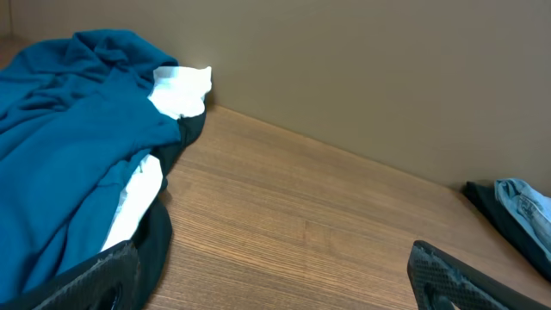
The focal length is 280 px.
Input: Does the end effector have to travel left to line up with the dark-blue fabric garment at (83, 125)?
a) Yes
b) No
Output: a
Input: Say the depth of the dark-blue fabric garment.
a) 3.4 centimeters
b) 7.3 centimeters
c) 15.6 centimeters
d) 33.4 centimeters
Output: d
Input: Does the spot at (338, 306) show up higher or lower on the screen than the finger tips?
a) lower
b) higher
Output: a
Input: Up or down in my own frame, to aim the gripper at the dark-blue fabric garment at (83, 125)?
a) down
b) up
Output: a
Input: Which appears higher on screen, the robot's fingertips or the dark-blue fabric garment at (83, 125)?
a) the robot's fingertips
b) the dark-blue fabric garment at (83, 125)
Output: b
